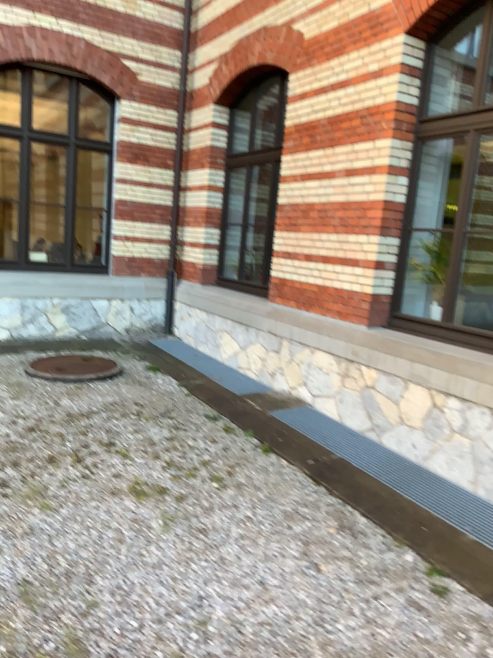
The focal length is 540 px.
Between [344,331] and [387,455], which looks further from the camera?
[344,331]

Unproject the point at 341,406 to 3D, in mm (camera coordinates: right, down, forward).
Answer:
(844, 741, 4738)

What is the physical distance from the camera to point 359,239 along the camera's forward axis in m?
4.73

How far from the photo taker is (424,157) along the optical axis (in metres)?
4.60

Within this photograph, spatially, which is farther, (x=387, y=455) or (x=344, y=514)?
(x=387, y=455)

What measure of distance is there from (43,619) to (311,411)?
3.14 metres

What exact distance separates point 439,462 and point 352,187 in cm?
242

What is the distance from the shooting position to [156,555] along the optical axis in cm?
267

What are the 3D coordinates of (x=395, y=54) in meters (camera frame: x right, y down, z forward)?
(1.21, -2.15, 4.34)

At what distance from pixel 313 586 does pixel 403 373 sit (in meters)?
2.07

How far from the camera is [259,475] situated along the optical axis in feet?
12.0

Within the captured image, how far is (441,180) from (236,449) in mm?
2711

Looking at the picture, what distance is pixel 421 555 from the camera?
2873 mm

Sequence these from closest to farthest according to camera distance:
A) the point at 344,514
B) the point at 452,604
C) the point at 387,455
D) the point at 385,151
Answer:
the point at 452,604, the point at 344,514, the point at 387,455, the point at 385,151

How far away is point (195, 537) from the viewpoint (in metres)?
2.86

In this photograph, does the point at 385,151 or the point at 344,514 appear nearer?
the point at 344,514

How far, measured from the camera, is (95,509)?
305 centimetres

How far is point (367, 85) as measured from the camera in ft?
15.0

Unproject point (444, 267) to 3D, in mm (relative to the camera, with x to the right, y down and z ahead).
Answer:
(1583, -433, 4293)

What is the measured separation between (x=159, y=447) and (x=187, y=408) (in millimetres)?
985

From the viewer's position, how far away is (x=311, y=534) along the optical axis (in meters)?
2.99

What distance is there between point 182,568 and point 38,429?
77.7 inches

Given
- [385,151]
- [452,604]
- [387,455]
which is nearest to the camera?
[452,604]
